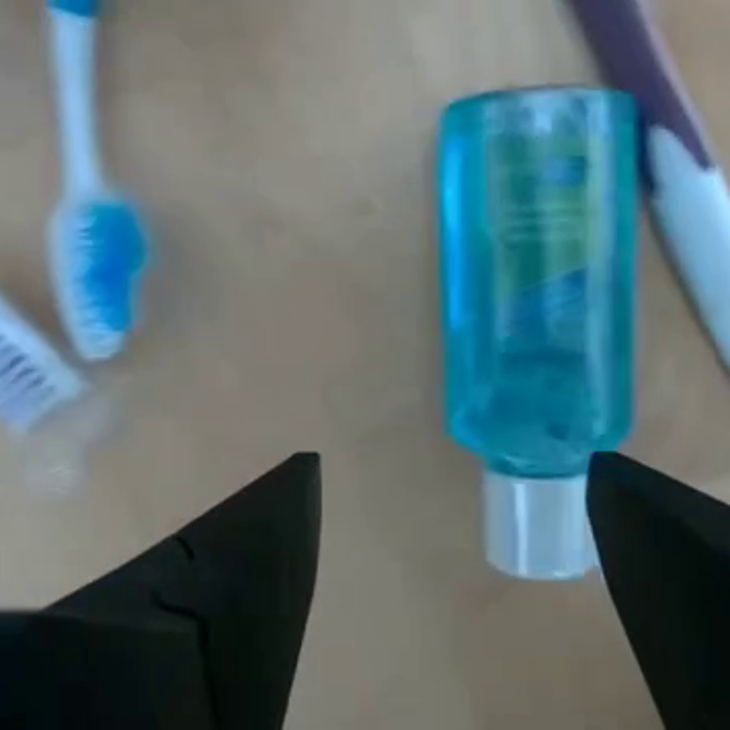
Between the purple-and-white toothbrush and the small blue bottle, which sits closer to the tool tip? the small blue bottle
